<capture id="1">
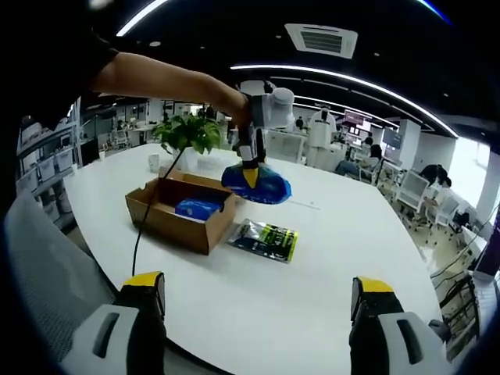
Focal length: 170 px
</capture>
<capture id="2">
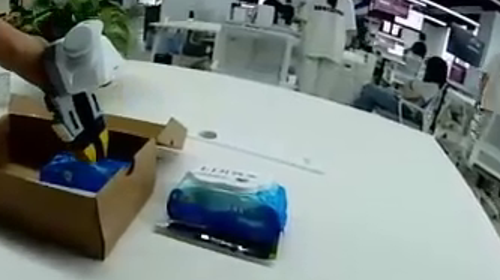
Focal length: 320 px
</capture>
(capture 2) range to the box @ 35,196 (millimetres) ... 327
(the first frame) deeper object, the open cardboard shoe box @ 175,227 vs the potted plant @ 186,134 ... potted plant
